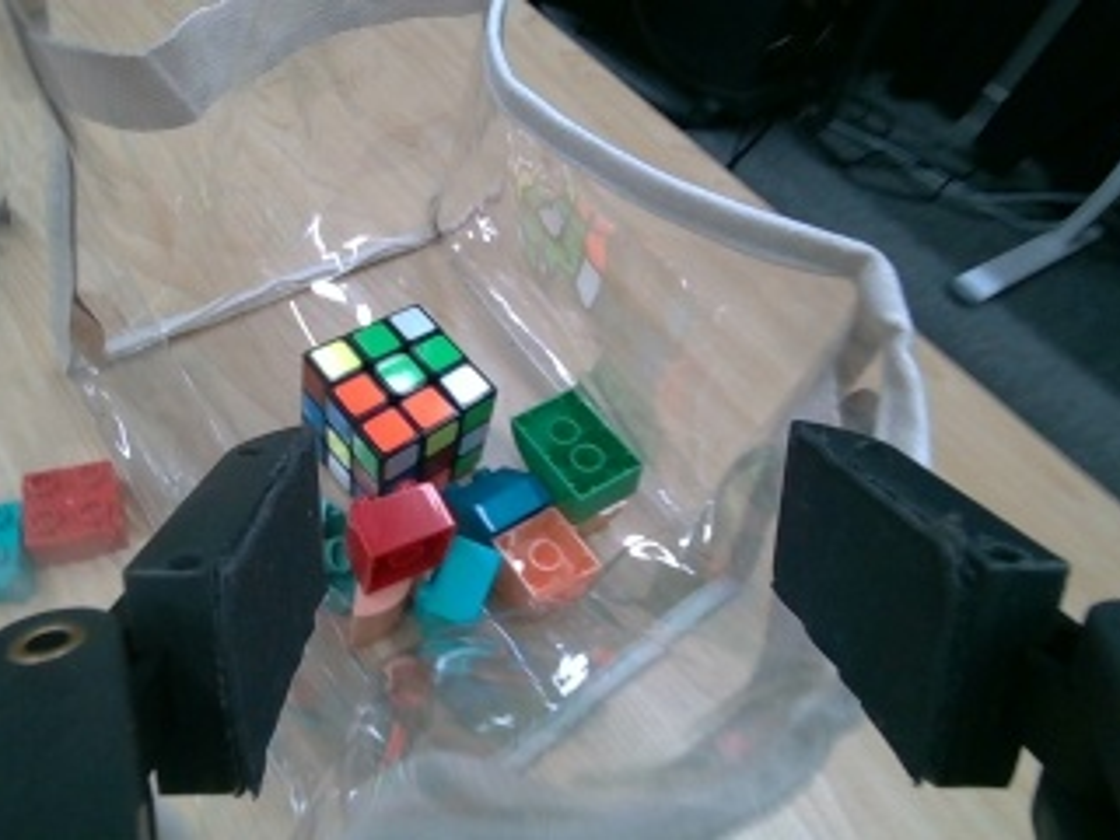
### Longest visible extent of the green block at (x=582, y=460)? Answer in cm.
5.0

### How far from the blue block at (x=498, y=498) is the green block at (x=582, y=460)? Answer in cm.
3.7

